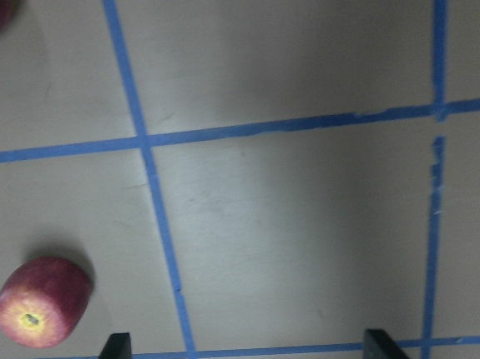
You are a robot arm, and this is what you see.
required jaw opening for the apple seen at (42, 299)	0.071m.
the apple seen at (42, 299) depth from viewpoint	0.326m.
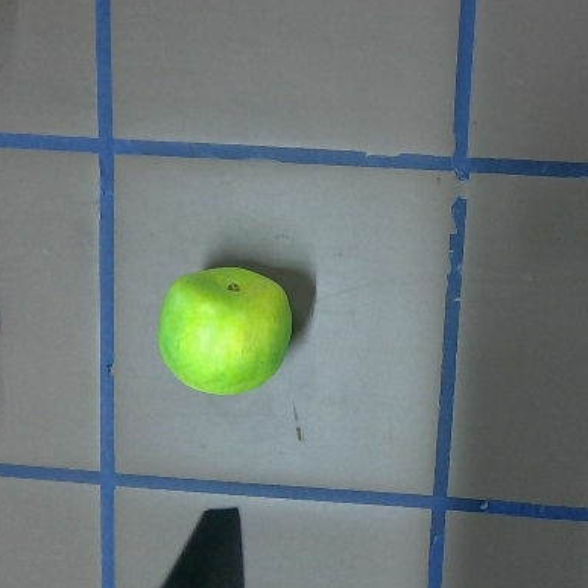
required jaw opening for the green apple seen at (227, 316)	0.078m.
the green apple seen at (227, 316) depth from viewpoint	0.412m.
